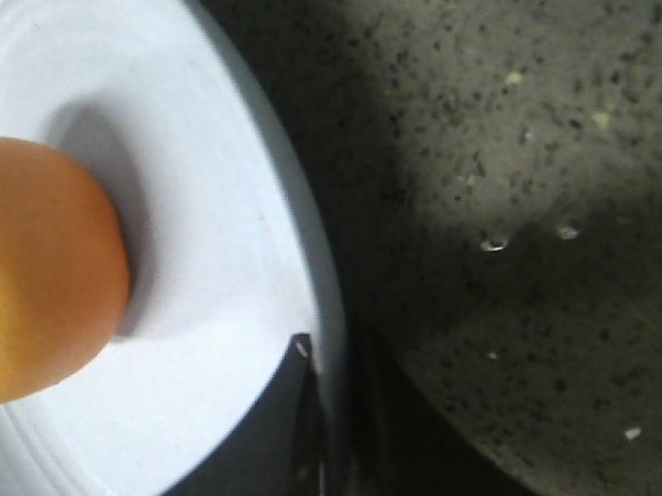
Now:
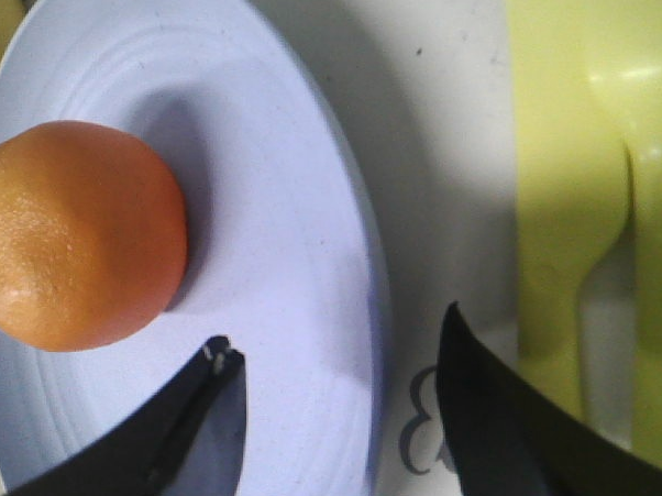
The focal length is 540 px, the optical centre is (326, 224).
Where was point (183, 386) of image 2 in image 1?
on the gripper
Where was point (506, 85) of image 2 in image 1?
out of view
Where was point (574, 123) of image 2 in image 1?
out of view
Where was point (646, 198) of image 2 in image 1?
out of view
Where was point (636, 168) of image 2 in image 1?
out of view
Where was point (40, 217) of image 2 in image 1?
out of view
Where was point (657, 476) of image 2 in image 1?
on the gripper
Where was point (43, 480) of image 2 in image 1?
on the gripper
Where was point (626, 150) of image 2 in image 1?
out of view
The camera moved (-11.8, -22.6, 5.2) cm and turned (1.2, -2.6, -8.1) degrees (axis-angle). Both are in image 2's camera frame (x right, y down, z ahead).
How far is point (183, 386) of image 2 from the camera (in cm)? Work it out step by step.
Match in image 1: it moves with the camera, so can't triangulate
Depth by eye ≈ 9.0 cm
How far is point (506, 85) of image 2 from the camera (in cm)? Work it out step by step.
Match in image 1: out of view, so can't triangulate
Depth by eye ≈ 12.0 cm
